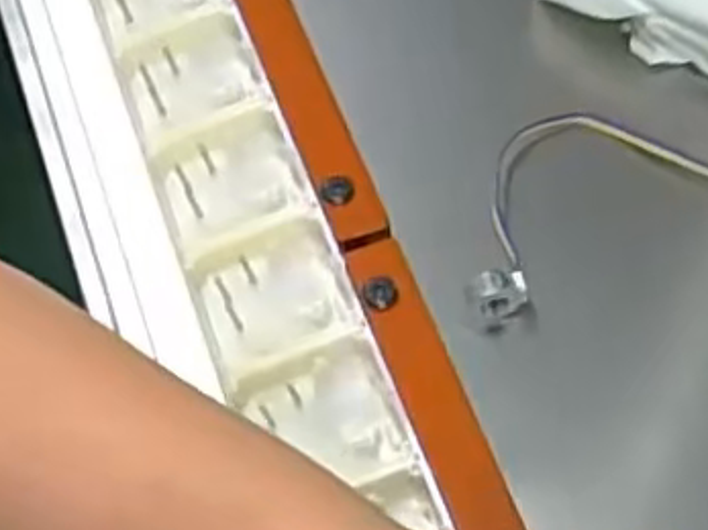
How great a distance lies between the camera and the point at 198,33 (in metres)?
0.472

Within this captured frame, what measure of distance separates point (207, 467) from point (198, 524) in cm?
1.4

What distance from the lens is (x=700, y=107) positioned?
2.103ft

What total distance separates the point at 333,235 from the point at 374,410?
0.063m

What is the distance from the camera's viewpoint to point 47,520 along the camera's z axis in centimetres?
30.1

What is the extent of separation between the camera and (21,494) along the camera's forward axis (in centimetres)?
30.0

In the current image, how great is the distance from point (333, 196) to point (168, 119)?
8.6 centimetres

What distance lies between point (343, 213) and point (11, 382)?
14.9cm

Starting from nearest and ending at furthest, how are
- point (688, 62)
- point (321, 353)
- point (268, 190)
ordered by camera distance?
1. point (321, 353)
2. point (268, 190)
3. point (688, 62)

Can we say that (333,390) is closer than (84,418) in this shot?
No

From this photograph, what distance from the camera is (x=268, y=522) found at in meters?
0.291

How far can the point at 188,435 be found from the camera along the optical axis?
308mm

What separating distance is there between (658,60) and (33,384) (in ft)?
1.383

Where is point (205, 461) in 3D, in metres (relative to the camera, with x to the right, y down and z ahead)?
(-0.037, 0.049, 0.301)

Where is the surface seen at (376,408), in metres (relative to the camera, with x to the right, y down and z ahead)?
(0.008, 0.048, 0.405)

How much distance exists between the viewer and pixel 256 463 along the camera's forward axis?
303mm

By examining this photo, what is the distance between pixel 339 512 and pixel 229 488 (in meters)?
0.028

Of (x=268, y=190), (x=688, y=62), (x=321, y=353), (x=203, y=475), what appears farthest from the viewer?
(x=688, y=62)

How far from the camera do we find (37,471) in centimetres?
29.7

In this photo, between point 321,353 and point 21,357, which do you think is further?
point 321,353

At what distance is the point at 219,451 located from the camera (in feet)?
0.999

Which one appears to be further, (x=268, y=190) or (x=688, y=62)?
(x=688, y=62)

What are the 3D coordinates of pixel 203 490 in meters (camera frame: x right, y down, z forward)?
(-0.037, 0.055, 0.295)
